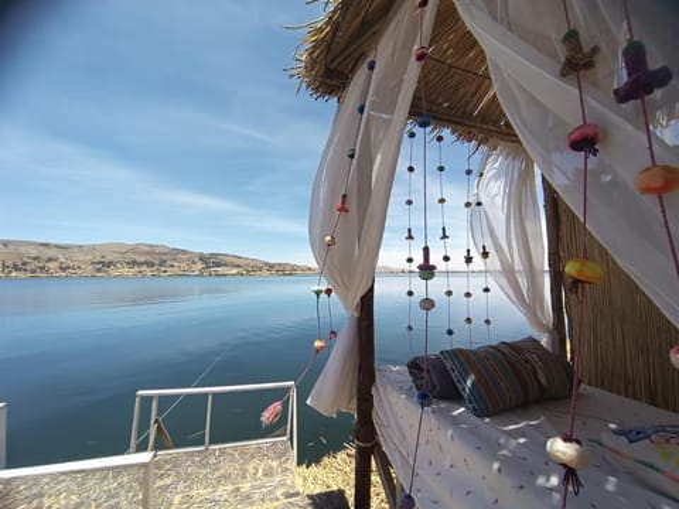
Question: How broad is the curtain fabric gathered at (512,232)?
Answer: About 34 cm

Question: How much distance separates the camera from the colorful bead ornament at (444,233)?
Answer: About 152 cm

Question: Which of these is bigger in the real scene: the white pom pom or the colorful bead ornament at (444,233)?
Answer: The colorful bead ornament

